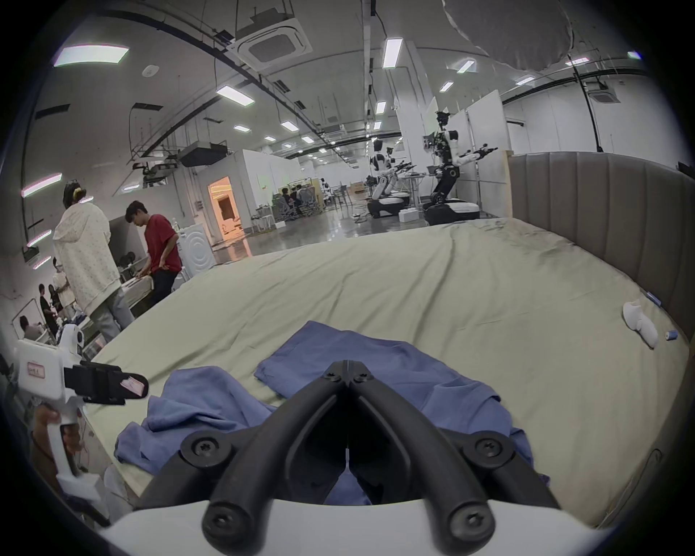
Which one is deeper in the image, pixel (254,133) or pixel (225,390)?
pixel (254,133)
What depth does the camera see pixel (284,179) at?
6.76 meters
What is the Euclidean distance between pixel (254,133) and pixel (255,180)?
1.81 meters
